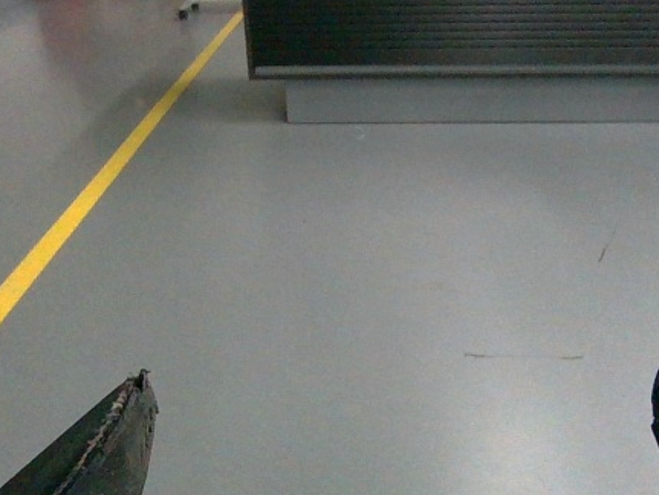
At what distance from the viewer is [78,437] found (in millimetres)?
83

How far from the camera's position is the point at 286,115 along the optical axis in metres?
1.995

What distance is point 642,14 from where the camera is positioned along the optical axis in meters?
1.661

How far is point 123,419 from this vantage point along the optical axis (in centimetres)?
8.8
